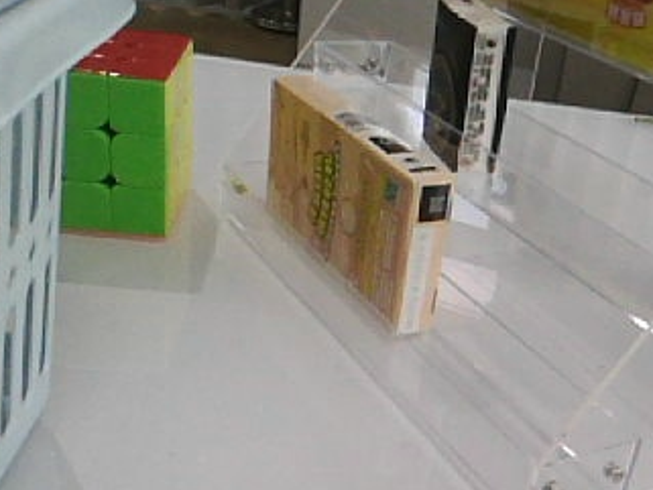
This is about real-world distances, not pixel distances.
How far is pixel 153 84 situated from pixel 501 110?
0.583 ft

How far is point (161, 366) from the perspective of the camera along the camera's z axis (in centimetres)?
45.8

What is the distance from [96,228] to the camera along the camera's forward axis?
0.568m

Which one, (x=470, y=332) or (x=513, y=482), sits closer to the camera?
(x=513, y=482)

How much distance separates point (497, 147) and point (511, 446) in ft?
0.515

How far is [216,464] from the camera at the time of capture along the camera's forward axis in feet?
1.310

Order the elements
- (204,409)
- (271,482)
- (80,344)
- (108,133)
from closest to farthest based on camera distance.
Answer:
(271,482) < (204,409) < (80,344) < (108,133)

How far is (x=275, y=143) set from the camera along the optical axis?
57.8cm

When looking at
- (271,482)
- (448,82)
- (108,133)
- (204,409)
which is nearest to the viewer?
(271,482)

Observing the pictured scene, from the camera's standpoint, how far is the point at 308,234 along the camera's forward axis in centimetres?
55.6

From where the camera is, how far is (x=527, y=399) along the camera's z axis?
0.459m

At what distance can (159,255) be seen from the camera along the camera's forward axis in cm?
55.6

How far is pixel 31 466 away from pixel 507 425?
7.80 inches

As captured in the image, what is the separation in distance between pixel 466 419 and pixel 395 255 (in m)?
0.087

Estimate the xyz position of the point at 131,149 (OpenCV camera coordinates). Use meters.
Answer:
(-0.102, -0.050, 0.545)

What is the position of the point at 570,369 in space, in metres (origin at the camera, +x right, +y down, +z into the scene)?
(0.121, 0.061, 0.486)

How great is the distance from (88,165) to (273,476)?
230 mm

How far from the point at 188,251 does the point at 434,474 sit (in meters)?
0.220

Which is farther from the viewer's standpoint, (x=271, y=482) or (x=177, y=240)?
(x=177, y=240)

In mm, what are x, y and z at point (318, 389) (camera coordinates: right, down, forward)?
(-4, 65, 452)

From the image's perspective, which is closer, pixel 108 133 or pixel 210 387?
pixel 210 387

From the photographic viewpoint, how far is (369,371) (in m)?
0.468

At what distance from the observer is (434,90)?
518mm
